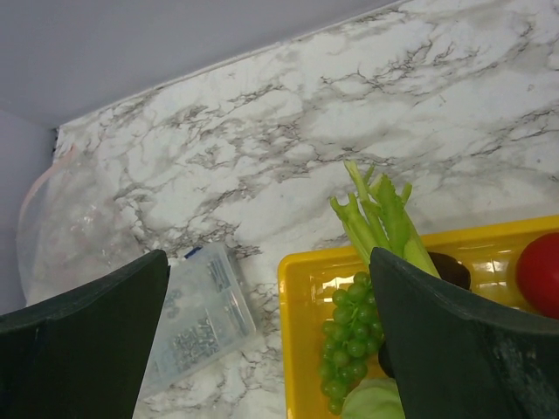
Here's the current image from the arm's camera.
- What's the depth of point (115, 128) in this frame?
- Estimated at 68.9 centimeters.
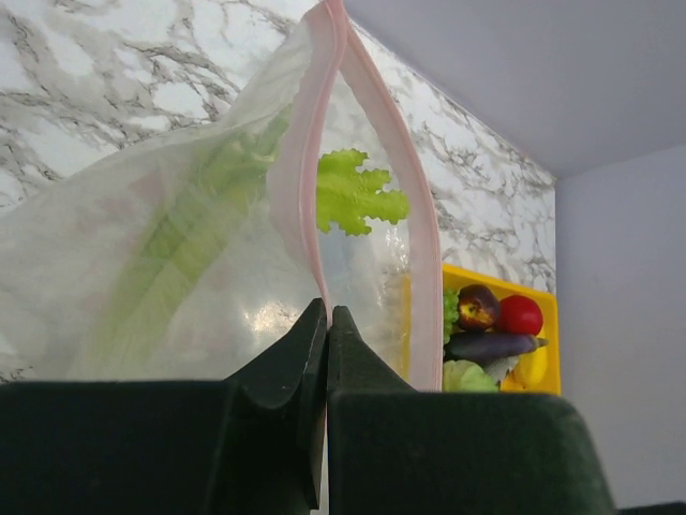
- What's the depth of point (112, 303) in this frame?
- Estimated at 25.9 centimeters.
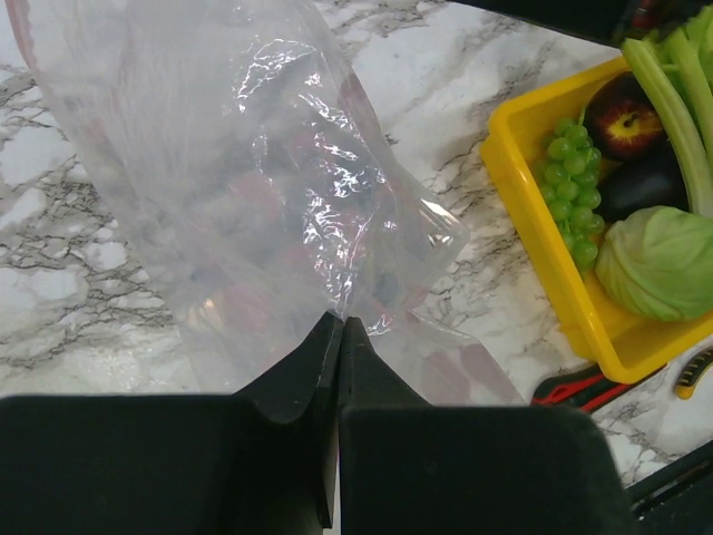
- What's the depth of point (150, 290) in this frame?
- Estimated at 34.2 centimeters.
